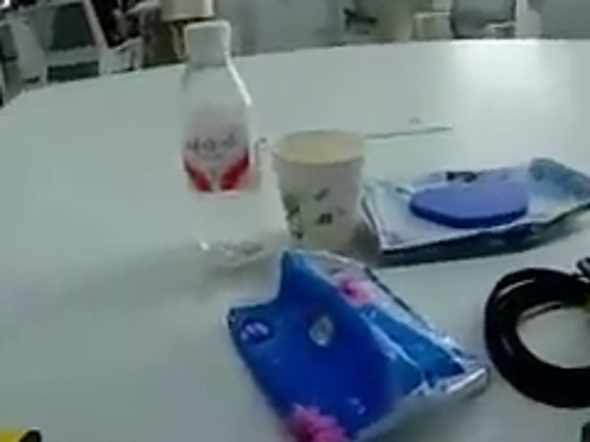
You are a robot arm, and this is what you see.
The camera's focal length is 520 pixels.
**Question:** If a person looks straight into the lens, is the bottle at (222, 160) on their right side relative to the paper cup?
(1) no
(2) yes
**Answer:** (2) yes

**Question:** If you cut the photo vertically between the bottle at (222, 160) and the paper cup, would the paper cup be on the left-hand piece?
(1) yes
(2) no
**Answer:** (2) no

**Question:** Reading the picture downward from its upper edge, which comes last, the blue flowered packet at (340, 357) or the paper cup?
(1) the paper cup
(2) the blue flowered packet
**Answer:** (2) the blue flowered packet

